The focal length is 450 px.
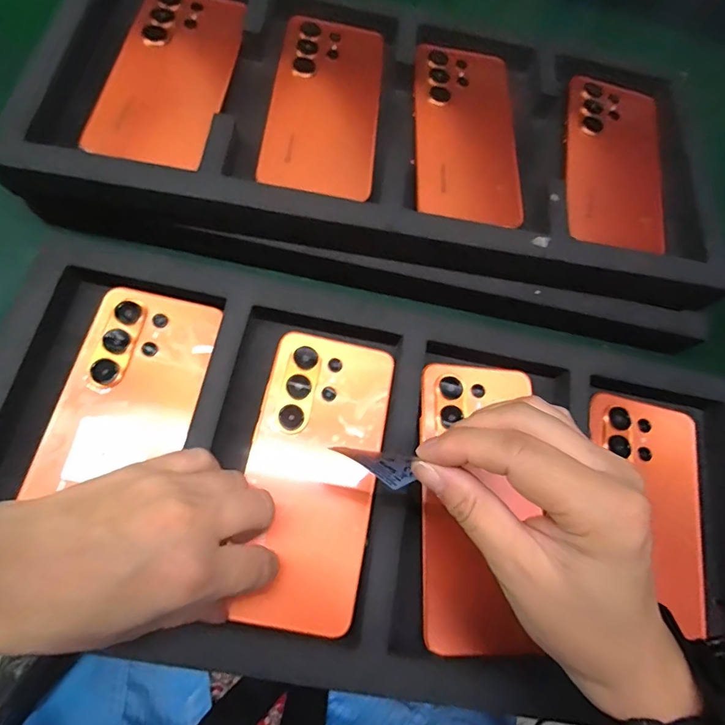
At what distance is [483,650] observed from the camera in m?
0.248

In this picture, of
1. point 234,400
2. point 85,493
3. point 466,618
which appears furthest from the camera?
point 234,400

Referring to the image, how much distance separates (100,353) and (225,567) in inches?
6.38

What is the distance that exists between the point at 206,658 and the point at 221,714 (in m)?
0.116

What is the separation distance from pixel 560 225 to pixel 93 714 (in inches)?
18.58

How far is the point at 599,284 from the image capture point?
0.332 metres

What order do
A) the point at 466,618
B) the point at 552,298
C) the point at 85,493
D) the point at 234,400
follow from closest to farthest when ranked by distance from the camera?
the point at 85,493
the point at 466,618
the point at 234,400
the point at 552,298

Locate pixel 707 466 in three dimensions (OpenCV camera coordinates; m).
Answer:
(0.244, 0.074, 0.317)

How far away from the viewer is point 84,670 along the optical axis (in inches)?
14.18

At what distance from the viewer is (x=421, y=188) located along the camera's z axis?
31.2cm

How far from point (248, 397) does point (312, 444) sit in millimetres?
53

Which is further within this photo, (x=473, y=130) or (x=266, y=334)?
(x=473, y=130)

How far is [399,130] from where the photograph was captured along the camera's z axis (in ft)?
1.081

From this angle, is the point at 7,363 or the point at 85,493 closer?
the point at 85,493

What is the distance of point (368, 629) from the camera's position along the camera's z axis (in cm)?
23.8

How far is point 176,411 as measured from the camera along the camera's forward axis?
275 mm

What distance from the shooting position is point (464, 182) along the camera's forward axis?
0.321m

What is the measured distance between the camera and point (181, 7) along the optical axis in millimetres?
336

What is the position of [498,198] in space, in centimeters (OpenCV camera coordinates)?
(9.7, -11.7, 32.0)

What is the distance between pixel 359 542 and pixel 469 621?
76 mm

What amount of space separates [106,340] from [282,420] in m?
0.120

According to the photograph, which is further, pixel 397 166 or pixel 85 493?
pixel 397 166

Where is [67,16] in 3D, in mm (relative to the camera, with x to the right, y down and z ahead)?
(-201, -235, 304)
